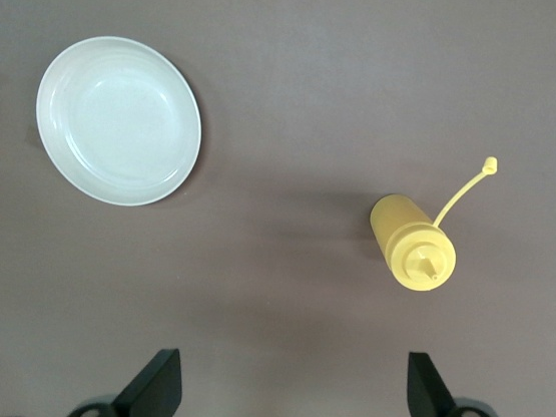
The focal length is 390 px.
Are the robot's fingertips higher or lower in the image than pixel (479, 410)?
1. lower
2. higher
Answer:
2
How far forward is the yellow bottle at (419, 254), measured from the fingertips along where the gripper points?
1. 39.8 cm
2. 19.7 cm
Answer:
2
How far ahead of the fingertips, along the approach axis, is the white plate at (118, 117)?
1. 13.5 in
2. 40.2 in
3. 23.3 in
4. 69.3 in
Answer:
1
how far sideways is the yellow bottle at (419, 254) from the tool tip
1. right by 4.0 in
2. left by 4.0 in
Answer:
1
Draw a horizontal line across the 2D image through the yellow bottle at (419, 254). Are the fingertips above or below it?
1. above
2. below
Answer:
2
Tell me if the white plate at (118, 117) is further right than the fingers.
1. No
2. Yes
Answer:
1
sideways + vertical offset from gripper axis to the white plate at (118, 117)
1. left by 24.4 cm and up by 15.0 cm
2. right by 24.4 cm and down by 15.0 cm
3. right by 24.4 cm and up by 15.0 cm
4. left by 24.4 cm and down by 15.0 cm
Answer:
1
